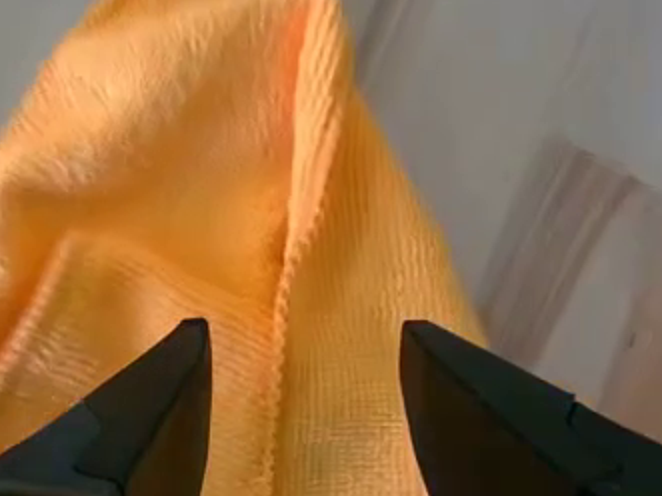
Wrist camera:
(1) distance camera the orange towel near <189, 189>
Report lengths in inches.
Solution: about 6.0 inches
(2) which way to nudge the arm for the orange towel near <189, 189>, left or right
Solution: left
